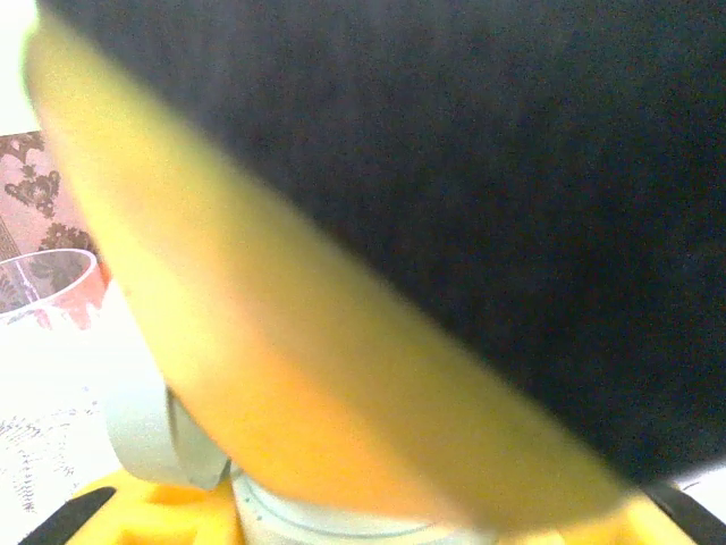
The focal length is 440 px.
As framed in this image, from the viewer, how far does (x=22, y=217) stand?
1.343 feet

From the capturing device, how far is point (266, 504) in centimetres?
5.2

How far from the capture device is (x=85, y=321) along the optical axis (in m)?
0.268

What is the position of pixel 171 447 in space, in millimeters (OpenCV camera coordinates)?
(-21, 18, 46)

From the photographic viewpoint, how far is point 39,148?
1.340 ft

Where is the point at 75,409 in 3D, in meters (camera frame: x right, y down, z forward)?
(-0.187, 0.087, 0.281)

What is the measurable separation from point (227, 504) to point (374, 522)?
0.019 metres

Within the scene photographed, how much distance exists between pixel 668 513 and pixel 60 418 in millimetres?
331

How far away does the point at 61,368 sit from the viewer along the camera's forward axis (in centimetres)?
26.6

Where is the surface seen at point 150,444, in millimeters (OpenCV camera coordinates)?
(-23, 18, 47)

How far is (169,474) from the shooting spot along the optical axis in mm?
50

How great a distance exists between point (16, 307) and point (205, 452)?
1.028 feet

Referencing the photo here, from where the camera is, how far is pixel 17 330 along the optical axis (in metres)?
0.238

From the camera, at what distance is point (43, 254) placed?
29.0 centimetres

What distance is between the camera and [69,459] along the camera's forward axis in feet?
0.834

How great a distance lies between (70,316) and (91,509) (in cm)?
24.4

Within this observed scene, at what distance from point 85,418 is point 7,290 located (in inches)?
3.83
